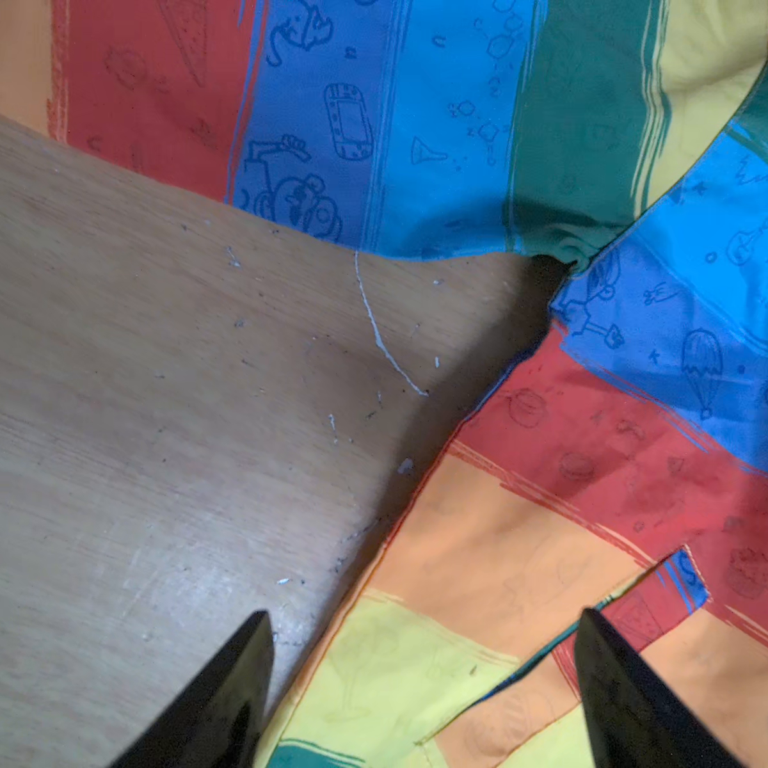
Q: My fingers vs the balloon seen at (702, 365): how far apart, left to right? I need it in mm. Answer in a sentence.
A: In the left-right direction, the balloon seen at (702, 365) is displaced from the claw by 130 mm to the right.
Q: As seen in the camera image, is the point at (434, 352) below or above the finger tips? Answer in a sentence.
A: The point at (434, 352) appears above the finger tips in the camera image.
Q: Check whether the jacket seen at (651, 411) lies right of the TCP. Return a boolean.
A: True
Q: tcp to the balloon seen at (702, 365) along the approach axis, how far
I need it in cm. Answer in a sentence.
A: Along the tool axis, the balloon seen at (702, 365) sits beyond the tool tip by 10.8 cm.
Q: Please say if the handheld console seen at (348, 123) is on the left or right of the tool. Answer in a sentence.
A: In this image, the handheld console seen at (348, 123) sits on the gripper's left.
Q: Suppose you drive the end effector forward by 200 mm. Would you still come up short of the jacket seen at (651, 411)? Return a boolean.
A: False
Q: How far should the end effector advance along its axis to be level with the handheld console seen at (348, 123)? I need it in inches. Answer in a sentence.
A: In the pointing direction, the distance still to close between the jaws and the handheld console seen at (348, 123) is 5.1 in.
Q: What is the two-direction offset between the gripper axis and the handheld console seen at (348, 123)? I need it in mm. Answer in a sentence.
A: The alignment correction needed for the handheld console seen at (348, 123) in the end effector's frame is 22 mm to the left and 97 mm up.
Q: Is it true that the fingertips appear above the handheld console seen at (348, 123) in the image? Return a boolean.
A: False.
